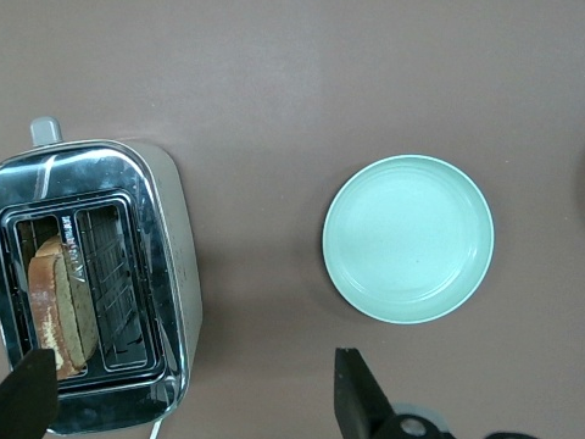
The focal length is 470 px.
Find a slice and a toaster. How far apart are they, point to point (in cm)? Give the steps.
Slice: at (61, 305), depth ≈ 36.0 cm
Toaster: at (107, 195), depth ≈ 38.7 cm
Difference across the image ≈ 8.8 cm
Depth difference = 38.7 - 36.0 = 2.7 cm
Distance = √(difference across the image² + depth difference²) = √(8.8² + 2.7²) = 9.2 cm
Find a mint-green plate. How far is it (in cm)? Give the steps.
Pixel: (408, 229)
Opposite edges: (323, 239), (494, 239)
Apparent span = 494 - 323 = 171 px
Physical span ≈ 19.8 cm
Distance from the camera = focal length · physical span / apparent span = 470 · 19.8 / 171 = 54.4 cm
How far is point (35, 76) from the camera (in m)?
0.562
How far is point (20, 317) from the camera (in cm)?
39.8
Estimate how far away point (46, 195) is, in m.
0.386
